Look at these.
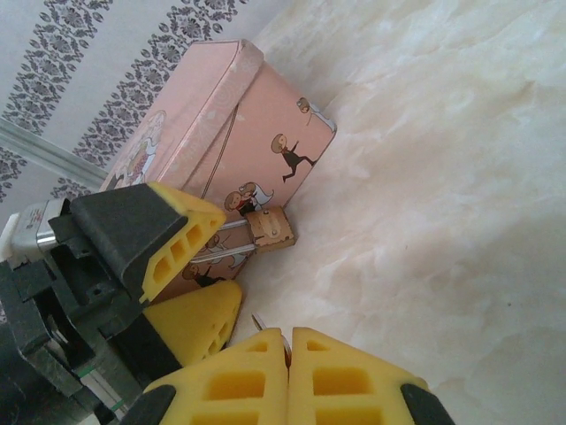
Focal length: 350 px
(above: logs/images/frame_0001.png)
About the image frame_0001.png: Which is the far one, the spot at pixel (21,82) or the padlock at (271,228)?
spot at pixel (21,82)
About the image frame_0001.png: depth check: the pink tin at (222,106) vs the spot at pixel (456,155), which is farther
pink tin at (222,106)
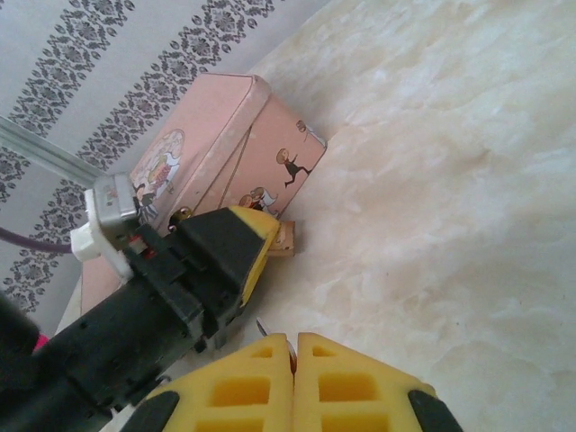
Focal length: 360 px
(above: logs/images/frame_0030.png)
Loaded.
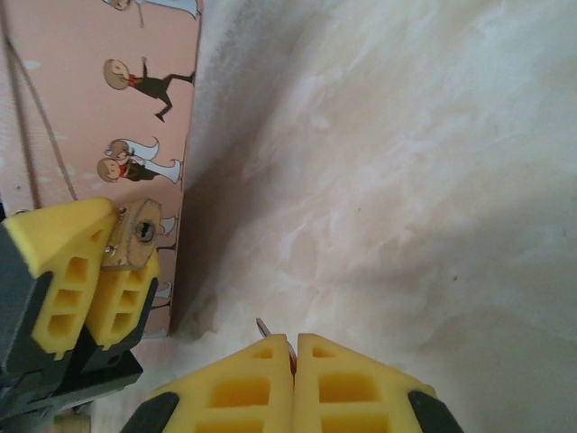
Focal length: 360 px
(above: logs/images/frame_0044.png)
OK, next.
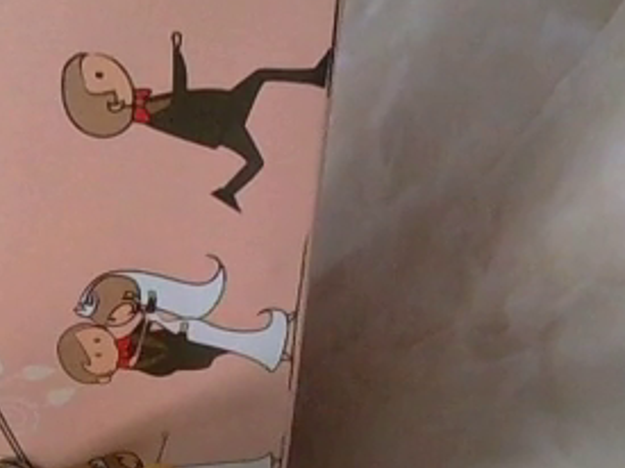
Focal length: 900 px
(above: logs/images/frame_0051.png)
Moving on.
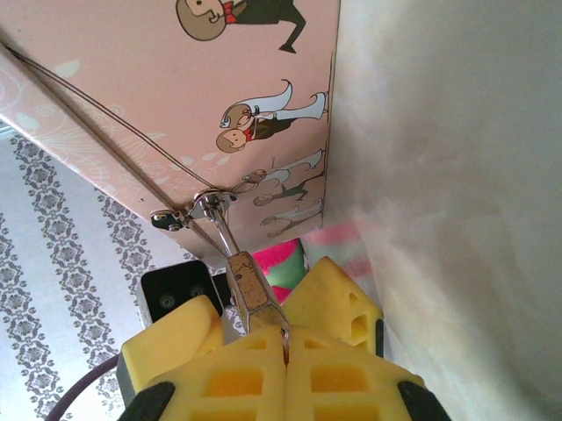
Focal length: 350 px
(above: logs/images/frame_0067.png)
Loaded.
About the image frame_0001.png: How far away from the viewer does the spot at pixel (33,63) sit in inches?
22.8
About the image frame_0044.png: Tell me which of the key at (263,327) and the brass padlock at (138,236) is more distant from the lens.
key
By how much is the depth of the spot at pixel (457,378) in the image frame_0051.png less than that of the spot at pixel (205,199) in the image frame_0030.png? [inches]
2.0
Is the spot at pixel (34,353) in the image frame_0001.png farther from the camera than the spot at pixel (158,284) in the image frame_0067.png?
no
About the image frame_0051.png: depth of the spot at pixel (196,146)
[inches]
4.3
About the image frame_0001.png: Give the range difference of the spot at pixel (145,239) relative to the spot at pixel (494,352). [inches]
0.9
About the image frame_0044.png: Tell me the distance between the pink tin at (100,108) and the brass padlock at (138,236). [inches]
2.4
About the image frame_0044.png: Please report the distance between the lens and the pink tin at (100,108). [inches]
6.2
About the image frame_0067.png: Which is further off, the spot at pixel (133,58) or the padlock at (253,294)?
padlock at (253,294)
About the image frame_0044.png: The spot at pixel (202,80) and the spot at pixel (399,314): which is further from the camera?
spot at pixel (202,80)
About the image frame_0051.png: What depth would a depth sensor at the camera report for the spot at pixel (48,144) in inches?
4.2
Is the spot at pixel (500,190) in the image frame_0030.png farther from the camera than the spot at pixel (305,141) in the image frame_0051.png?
yes
